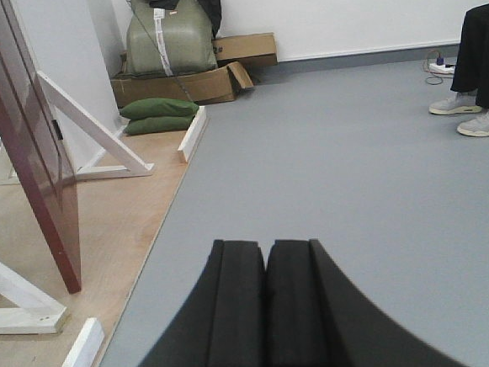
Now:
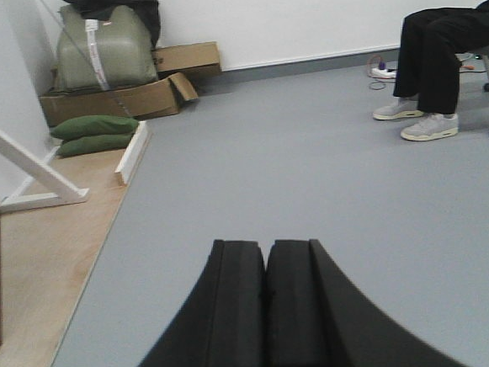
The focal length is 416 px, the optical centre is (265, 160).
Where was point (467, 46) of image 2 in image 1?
out of view
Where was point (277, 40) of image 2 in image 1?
[333, 33]
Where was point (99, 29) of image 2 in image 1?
[166, 18]
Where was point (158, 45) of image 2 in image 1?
[218, 35]
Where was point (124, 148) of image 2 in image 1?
[185, 130]
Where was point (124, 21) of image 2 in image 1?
[189, 11]
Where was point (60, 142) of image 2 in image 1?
[127, 122]
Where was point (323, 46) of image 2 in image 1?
[380, 40]
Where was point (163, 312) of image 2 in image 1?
hidden
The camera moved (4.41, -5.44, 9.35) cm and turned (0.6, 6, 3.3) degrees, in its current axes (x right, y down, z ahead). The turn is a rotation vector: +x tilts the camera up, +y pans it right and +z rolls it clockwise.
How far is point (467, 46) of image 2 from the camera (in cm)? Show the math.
In image 1: out of view, so can't triangulate
Depth ≈ 198.0 cm
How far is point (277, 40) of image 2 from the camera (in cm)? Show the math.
In image 1: (333, 33)
Lens distortion: small
Corrected for the turn = (333, 33) rotated by (-0.6, -6, -3.3) degrees = (282, 37)
Shift in x = 282 - 277 = 5 px, too small to triangulate
Depth ≈ 327.6 cm
